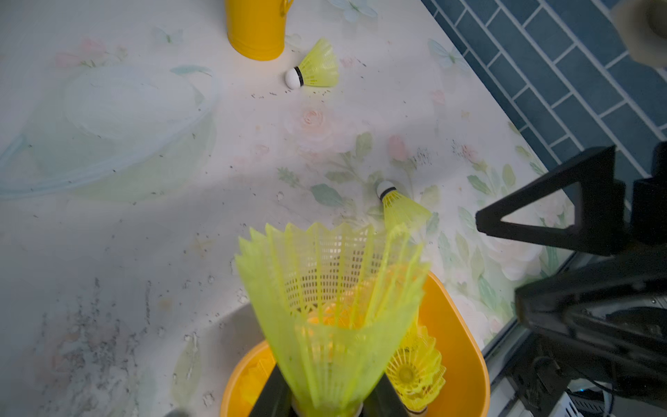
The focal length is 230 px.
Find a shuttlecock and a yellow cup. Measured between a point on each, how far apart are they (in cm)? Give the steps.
Shuttlecock: pixel (316, 73), depth ≈ 35.8 cm
Yellow cup: pixel (255, 18), depth ≈ 32.5 cm
Gap in the image plane ≈ 9.8 cm
Depth gap = 35.8 - 32.5 = 3.3 cm
Total distance = √(gap in the image plane² + depth gap²) = √(9.8² + 3.3²) = 10.3 cm
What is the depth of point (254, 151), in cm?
32.2
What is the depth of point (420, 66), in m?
0.487
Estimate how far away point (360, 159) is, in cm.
36.6
